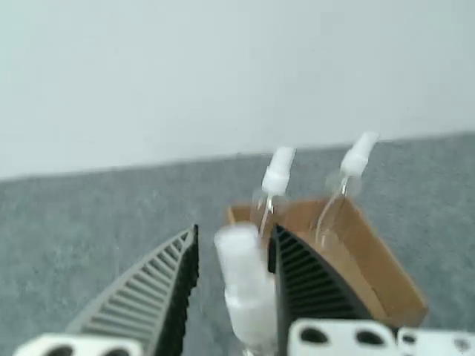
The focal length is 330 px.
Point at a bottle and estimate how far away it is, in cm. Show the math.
Pixel: (344, 182)
Opposite edges: (322, 247), (359, 138)
Span in pixels = √((359 − 322)² + (247 − 138)²) = 115 px
Real span ≈ 13.4 cm
Depth = focal length × real span / span in pixels = 330 × 13.4 / 115 = 38.5 cm
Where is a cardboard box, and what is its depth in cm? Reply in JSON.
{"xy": [361, 259], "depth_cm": 37.1}
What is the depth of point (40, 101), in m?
0.414
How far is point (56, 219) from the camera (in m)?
0.406
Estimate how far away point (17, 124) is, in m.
0.422
